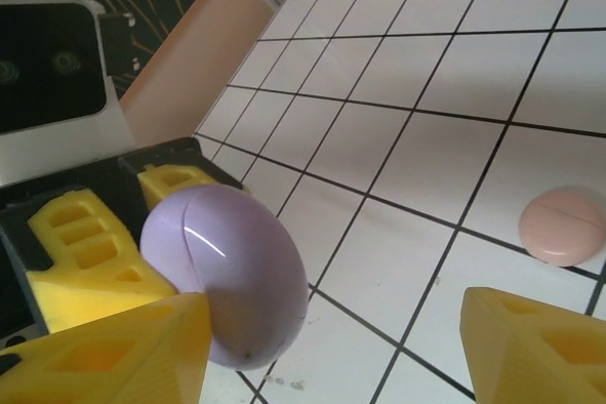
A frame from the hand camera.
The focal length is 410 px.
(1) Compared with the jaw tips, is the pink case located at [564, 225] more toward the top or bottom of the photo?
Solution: The pink case located at [564, 225] is nearer the top of the photo than the jaw tips.
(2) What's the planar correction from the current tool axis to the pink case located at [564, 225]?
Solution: Go 0.147 metres right and 0.077 metres down.
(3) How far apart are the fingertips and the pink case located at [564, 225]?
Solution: Around 0.219 metres, I'd say.
